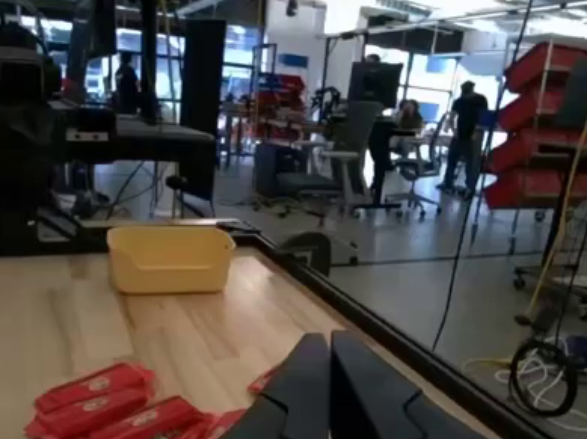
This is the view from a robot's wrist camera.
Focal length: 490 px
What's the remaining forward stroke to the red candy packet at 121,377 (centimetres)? Roughly 24.9 centimetres.
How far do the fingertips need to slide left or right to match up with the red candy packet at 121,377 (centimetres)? Maybe 13.0 centimetres left.
